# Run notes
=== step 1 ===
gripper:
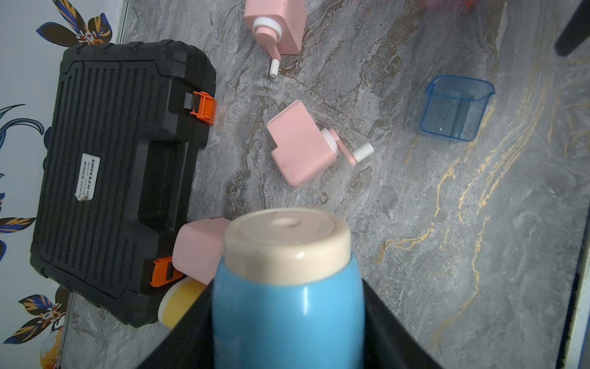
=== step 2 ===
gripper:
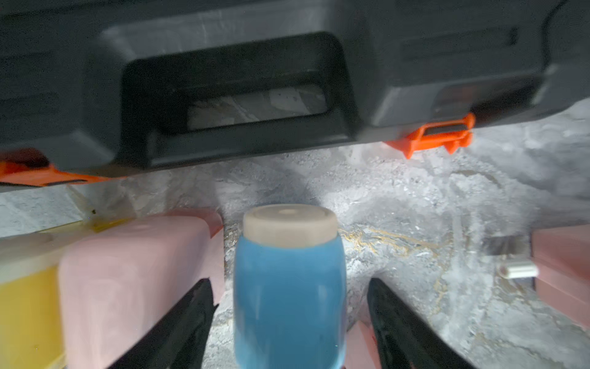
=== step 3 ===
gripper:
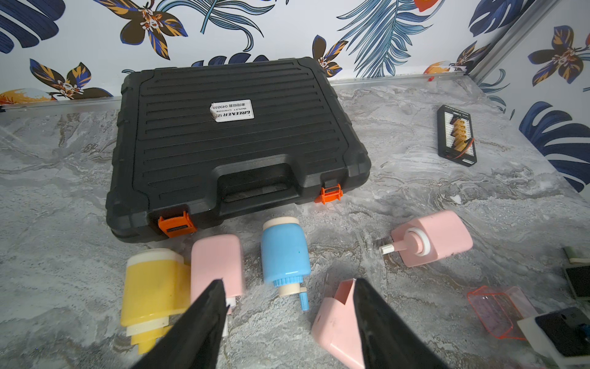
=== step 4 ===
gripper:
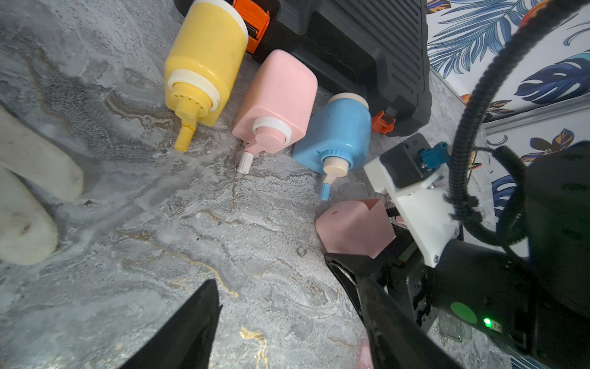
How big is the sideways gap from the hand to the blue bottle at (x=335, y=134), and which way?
Around 0.045 metres right.
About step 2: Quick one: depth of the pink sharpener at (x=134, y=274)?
Roughly 0.091 metres.
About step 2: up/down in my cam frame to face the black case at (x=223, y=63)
Up, toward the black case at (x=223, y=63).
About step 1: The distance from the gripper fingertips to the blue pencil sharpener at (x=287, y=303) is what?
0.040 metres.
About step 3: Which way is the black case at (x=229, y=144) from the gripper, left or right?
I'd say left.
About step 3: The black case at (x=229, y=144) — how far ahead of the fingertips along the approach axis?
Close to 0.227 metres.
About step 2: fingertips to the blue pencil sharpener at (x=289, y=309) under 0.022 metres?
yes
